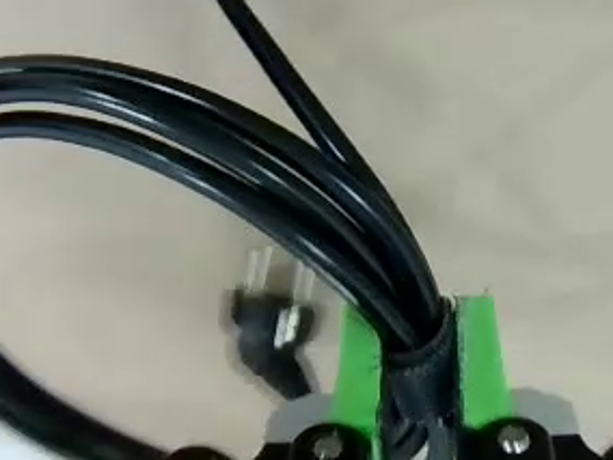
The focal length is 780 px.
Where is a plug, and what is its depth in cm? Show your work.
Pixel: (275, 318)
Edges: (234, 322), (316, 322)
Span in the image = 316 − 234 = 82 px
Actual span ≈ 3.2 cm
Distance from the camera = focal length × actual span / span in the image = 780 × 3.2 / 82 = 30.4 cm
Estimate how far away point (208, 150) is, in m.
0.136
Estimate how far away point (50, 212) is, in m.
0.306
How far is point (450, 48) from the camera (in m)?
0.269
